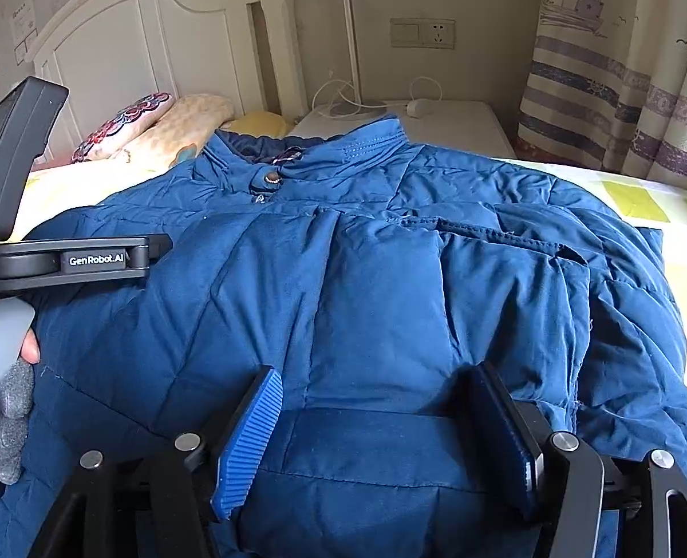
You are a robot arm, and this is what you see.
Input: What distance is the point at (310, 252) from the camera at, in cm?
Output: About 13.8 centimeters.
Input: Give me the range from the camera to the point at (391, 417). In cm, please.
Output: About 9.4 centimeters.
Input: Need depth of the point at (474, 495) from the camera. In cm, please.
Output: About 7.0 centimeters.
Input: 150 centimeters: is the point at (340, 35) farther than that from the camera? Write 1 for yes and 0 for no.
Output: 0
